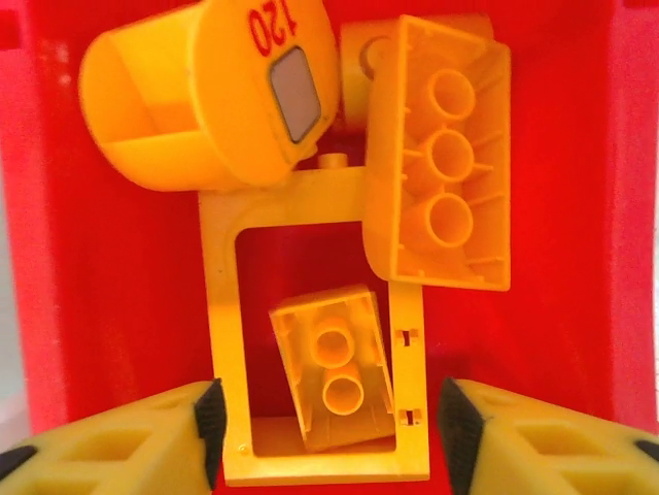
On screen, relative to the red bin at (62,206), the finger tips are lower.
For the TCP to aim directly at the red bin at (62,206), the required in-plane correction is 52 mm to the left and 46 mm up.
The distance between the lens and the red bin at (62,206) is 77 mm.
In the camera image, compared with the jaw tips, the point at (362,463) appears lower.
